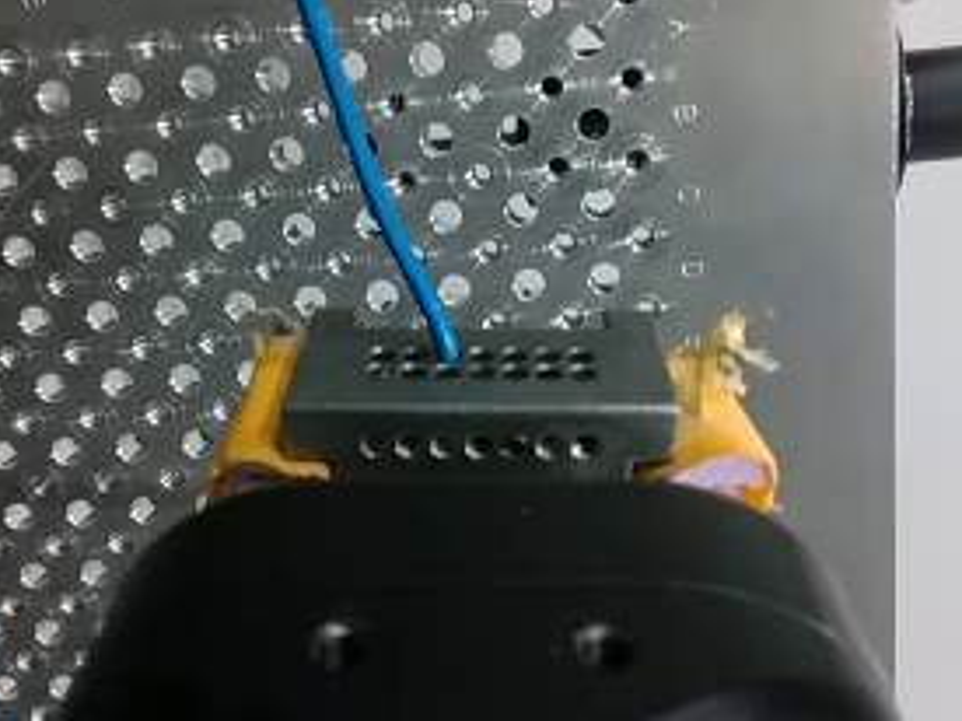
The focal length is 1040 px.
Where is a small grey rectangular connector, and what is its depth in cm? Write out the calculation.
Pixel: (554, 407)
Edge pixels: (292, 395), (673, 395)
Span in the image = 673 − 292 = 381 px
True span ≈ 4.2 cm
Distance from the camera = focal length × true span ÷ span in the image = 1040 × 4.2 ÷ 381 = 11.5 cm
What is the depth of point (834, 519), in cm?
28.8
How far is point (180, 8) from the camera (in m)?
0.270
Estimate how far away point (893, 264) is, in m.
0.267
